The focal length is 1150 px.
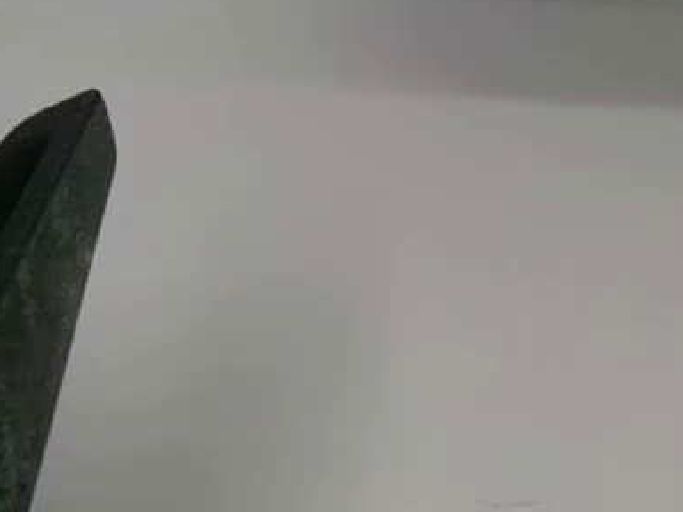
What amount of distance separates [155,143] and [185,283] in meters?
0.051

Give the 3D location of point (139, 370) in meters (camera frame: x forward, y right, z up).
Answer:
(0.337, -0.057, -0.032)

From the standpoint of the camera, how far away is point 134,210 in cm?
36.1

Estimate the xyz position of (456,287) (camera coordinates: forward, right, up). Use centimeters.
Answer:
(34.0, 3.4, -0.9)

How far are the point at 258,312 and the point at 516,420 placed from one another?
8.1cm

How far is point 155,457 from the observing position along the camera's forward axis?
1.066 ft

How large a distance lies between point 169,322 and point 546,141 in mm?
128

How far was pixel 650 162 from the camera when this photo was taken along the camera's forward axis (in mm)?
352

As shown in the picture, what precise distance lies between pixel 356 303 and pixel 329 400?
3.0 cm

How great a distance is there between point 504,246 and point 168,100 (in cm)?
12.0

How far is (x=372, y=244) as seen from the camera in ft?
1.141

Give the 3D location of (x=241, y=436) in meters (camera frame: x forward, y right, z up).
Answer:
(0.326, -0.027, -0.049)

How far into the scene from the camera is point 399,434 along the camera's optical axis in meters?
0.322

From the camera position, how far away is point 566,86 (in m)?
0.368

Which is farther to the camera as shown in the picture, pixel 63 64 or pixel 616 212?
pixel 63 64

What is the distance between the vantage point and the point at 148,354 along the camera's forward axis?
0.339 metres

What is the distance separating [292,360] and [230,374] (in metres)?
0.018

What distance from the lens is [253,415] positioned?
0.328 m

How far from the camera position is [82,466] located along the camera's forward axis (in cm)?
32.6
